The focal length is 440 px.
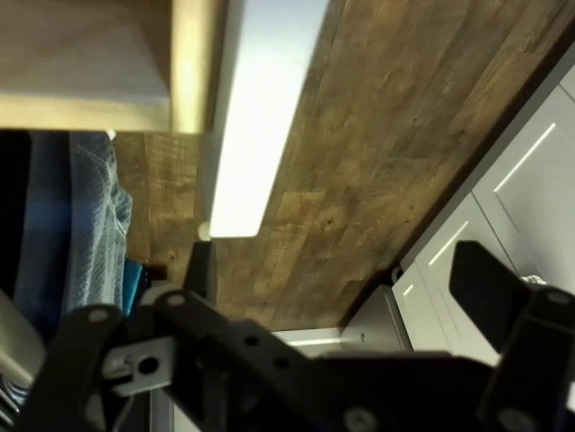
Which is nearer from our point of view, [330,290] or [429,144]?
[429,144]

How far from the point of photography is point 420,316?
1765 millimetres

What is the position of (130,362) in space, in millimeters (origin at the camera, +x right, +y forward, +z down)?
(-40, 108, 37)

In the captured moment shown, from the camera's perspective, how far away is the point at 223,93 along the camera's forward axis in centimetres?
13.4

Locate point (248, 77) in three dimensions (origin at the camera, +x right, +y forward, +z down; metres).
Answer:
(-0.011, 0.122, -0.039)

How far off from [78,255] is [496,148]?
1327 mm

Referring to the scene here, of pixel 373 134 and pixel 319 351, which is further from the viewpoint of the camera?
pixel 319 351

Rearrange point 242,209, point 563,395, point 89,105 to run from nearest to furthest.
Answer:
point 563,395, point 89,105, point 242,209

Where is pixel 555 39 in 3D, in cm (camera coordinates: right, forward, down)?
(68.5, 118.4, -45.4)

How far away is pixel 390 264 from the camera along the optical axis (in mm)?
1940

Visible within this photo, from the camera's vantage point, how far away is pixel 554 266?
3.873ft

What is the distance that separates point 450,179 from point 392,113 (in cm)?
42.3

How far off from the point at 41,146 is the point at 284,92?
0.35m

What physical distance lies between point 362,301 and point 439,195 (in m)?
0.77

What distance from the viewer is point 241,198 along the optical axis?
6.40 inches

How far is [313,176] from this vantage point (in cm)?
140.4

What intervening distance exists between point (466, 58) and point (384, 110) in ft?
0.78

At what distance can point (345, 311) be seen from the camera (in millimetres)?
2232

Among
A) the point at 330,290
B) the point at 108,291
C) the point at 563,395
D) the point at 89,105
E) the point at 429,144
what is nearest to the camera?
the point at 563,395

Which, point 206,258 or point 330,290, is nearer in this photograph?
point 206,258

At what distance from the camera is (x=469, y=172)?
5.087ft

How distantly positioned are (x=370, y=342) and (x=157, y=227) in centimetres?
120.2

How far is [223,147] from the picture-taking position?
14.1cm
